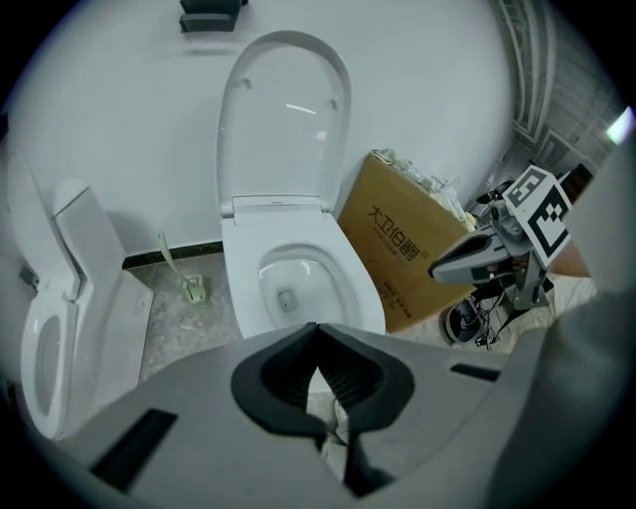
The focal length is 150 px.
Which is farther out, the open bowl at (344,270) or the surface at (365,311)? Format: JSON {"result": "open bowl at (344,270)"}
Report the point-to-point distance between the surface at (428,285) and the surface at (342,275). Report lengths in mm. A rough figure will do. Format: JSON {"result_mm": 438}
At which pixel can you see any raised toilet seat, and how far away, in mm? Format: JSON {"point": [287, 119], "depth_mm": 333}
